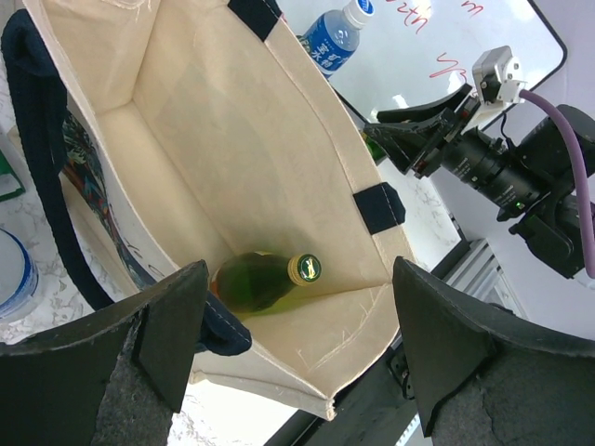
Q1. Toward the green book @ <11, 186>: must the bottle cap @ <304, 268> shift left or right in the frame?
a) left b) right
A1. a

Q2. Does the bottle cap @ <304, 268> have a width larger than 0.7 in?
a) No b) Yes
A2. b

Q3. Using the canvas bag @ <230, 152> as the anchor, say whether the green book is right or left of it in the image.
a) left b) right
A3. a

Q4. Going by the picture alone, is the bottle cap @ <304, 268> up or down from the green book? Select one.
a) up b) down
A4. b

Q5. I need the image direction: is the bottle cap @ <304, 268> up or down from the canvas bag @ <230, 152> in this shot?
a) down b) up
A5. a

